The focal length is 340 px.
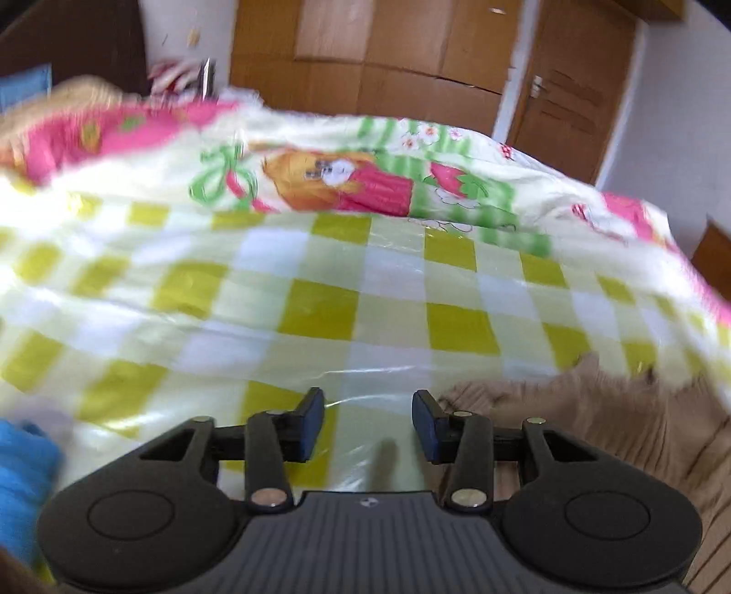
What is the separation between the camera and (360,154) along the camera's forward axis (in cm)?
51.0

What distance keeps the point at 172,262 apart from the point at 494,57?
6.700ft

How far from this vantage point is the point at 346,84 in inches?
63.68

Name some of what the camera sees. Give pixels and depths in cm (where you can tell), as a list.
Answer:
- checked sheet (320, 315): 24.9 cm
- sweater (640, 425)
- door (567, 105): 190.5 cm

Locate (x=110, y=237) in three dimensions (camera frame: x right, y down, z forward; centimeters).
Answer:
(-27.3, -8.5, 28.0)

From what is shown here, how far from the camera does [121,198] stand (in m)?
0.312

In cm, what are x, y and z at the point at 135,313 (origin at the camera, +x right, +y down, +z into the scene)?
(-17.7, -0.4, 21.9)

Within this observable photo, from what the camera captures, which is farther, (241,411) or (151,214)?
(151,214)

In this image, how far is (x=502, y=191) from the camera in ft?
1.860

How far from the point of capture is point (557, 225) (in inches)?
15.27

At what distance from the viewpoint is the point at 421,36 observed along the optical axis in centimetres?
138.8

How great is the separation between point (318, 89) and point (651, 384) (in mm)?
2046

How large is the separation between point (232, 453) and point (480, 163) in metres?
0.764

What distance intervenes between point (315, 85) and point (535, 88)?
1.595 meters

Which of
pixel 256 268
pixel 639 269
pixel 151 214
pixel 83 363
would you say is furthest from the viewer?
pixel 639 269

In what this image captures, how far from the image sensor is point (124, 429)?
149 millimetres

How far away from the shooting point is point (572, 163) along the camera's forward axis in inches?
86.77

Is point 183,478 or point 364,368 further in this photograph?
point 364,368
